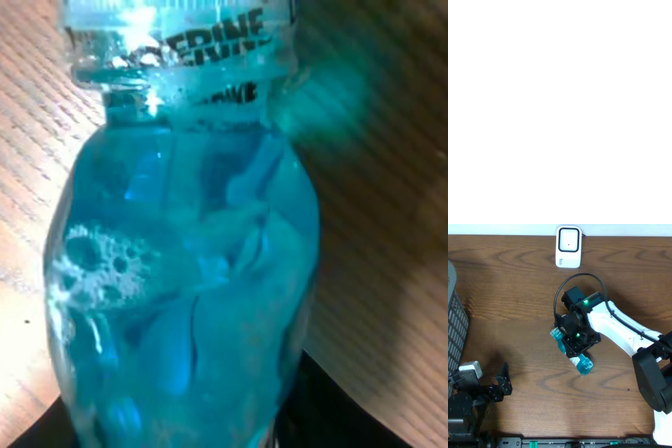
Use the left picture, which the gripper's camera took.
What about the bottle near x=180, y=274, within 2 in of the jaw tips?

yes

